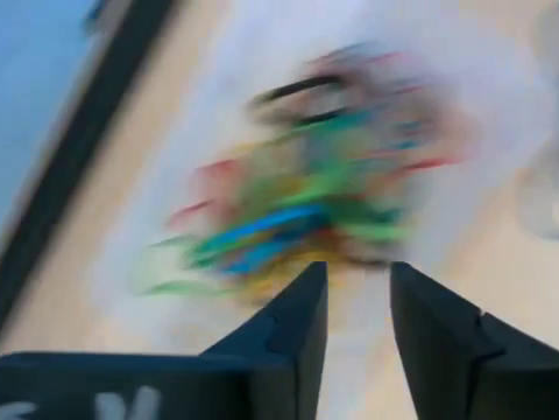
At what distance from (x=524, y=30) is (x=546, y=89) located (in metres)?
0.037

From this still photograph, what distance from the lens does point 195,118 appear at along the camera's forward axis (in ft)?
0.814

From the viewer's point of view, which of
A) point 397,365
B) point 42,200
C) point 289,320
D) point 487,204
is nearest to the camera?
point 289,320

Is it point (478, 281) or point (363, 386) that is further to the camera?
point (363, 386)

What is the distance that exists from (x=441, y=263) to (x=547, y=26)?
0.507 feet

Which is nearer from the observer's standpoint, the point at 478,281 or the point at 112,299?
the point at 478,281

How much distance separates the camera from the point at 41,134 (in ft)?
0.868

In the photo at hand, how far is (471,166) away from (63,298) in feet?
0.962

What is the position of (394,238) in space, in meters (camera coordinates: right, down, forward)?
(0.075, 0.019, 0.239)

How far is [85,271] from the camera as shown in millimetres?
276

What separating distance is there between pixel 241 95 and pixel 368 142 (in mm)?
85

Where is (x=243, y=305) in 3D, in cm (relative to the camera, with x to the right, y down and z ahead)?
(-2.4, 6.5, 26.2)

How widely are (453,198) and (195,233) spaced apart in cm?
17.1

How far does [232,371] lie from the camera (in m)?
0.035

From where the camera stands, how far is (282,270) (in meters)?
0.252

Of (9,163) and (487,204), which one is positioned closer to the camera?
(487,204)

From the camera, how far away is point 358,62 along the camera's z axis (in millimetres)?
227

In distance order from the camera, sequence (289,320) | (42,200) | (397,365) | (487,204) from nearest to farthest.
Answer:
(289,320) < (487,204) < (397,365) < (42,200)

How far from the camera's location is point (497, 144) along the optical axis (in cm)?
22.1

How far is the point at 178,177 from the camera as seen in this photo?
0.838 ft

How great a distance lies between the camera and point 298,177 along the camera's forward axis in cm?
24.2

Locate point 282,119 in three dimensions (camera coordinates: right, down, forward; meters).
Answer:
(0.002, -0.057, 0.239)

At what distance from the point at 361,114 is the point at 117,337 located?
0.230 m
